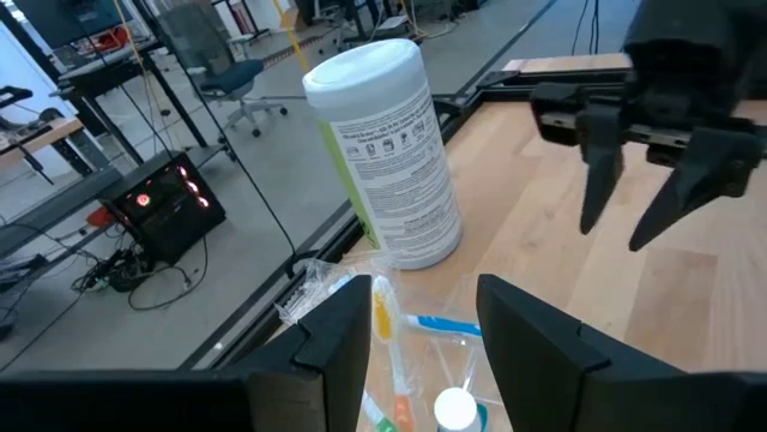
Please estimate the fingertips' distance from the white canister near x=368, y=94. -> It's 22.7 cm.
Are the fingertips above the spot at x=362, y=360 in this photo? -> Yes.
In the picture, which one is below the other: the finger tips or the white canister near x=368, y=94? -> In the picture, the finger tips are below the white canister near x=368, y=94.
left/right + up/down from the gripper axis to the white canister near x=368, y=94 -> The gripper should go 2.5 cm left and 4.4 cm up.
